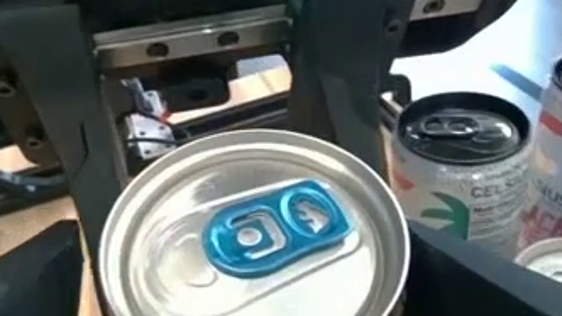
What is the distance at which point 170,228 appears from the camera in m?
0.100

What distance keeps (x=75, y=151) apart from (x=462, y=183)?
0.528 ft

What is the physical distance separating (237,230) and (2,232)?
710 millimetres

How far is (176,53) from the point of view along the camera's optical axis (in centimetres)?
15.4

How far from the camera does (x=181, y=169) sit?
10.6 cm

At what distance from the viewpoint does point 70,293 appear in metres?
0.091

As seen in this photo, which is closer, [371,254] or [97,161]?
[371,254]

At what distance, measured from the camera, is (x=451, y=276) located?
0.092 metres

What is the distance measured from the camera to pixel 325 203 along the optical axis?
103 mm

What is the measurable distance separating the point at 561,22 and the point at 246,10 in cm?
295.2

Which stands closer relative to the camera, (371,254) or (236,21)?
(371,254)

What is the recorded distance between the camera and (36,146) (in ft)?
0.440

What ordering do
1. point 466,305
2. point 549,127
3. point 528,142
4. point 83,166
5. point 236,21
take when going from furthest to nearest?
point 549,127, point 528,142, point 236,21, point 83,166, point 466,305

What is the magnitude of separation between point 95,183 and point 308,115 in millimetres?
58

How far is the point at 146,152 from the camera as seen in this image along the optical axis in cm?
76.7

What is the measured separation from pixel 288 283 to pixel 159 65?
0.300 ft

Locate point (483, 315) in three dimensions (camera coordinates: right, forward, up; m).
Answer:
(0.029, 0.085, -0.023)

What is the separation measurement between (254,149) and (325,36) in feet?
0.141

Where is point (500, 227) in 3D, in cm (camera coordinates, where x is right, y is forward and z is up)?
(9.1, 24.7, -2.9)

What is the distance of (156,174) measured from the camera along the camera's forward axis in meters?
0.105

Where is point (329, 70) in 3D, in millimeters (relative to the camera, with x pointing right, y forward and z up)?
(11, 138, 21)

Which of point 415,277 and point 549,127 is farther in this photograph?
point 549,127

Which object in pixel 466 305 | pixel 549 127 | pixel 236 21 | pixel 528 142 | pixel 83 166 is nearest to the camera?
pixel 466 305
